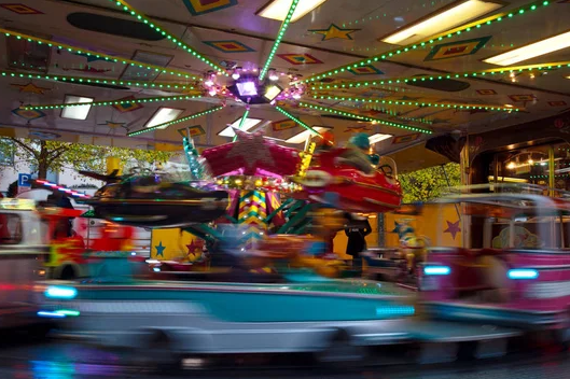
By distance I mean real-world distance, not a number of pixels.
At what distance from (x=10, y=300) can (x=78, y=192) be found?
1922 millimetres

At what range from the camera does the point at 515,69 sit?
808 cm

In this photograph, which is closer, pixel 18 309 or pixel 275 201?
pixel 18 309

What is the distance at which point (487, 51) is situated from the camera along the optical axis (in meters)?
8.18

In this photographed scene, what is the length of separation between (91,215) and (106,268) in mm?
972

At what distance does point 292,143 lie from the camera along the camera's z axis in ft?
50.6

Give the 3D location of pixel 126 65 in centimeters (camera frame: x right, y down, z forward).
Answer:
(-276, -217, 910)

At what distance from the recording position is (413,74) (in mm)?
9244

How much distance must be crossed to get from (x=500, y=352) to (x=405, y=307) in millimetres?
1273

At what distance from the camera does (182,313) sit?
12.6 feet

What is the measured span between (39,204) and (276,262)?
313cm

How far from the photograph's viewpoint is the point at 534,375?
13.6 ft

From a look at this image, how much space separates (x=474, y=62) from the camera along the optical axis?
28.7 feet

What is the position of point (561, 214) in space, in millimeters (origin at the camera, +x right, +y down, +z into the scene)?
(2806, 257, 5242)

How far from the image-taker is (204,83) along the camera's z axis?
9.44 meters

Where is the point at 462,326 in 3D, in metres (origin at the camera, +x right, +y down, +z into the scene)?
(1.64, 1.26, 4.77)

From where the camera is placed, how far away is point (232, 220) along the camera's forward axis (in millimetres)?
6521

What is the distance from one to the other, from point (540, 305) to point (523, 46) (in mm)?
4937

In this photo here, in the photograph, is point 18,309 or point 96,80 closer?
point 18,309

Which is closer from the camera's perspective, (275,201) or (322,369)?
(322,369)

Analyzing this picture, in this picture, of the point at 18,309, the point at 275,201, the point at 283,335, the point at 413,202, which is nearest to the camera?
the point at 283,335

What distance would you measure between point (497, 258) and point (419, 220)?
213 inches

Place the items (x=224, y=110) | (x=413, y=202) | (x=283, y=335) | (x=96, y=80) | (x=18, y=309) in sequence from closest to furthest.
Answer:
(x=283, y=335)
(x=18, y=309)
(x=413, y=202)
(x=96, y=80)
(x=224, y=110)
